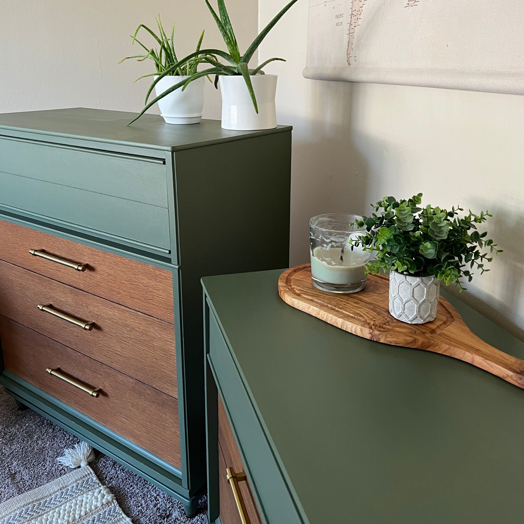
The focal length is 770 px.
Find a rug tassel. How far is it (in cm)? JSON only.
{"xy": [77, 456], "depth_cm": 184.5}
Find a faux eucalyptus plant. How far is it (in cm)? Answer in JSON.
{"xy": [425, 240], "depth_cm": 114.4}
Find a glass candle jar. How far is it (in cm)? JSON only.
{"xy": [336, 253], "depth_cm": 127.6}
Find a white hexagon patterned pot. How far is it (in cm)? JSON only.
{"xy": [413, 297], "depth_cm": 117.3}
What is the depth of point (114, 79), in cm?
215.0
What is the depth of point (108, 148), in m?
1.46
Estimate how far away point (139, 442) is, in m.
1.72
